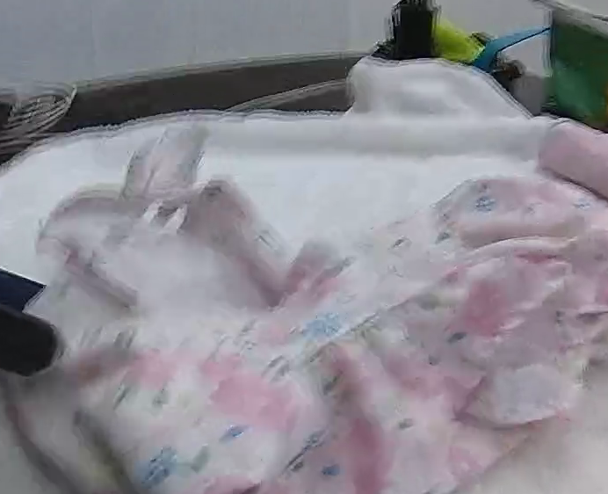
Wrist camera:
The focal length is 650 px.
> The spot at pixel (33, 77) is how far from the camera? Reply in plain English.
The spot at pixel (33, 77) sits about 1916 millimeters away.
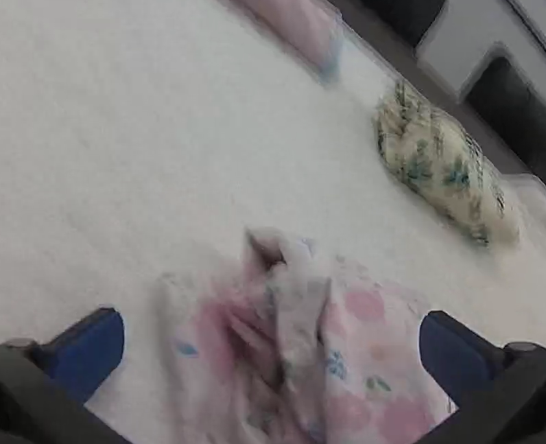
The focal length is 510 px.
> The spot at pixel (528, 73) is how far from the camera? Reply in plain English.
The spot at pixel (528, 73) sits about 2870 millimeters away.
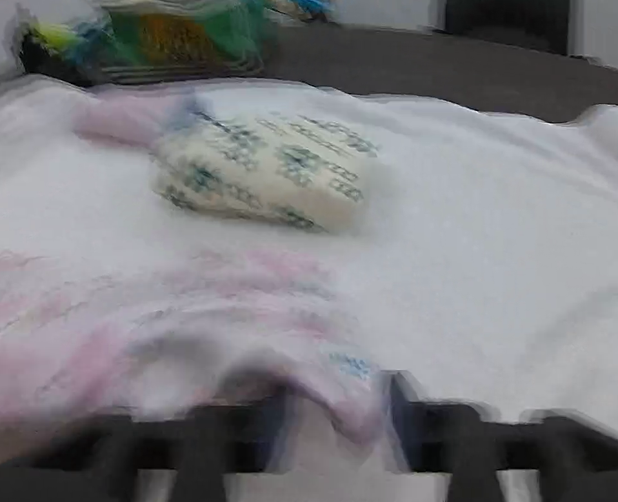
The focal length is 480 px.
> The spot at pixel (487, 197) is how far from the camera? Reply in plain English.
The spot at pixel (487, 197) sits about 462 millimeters away.
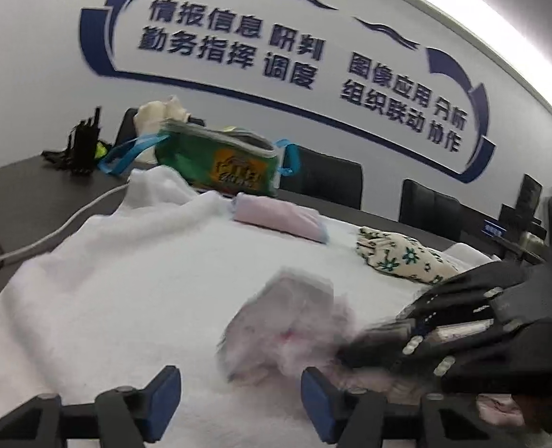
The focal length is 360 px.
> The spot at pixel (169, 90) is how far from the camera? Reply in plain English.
The spot at pixel (169, 90) sits about 2478 millimeters away.
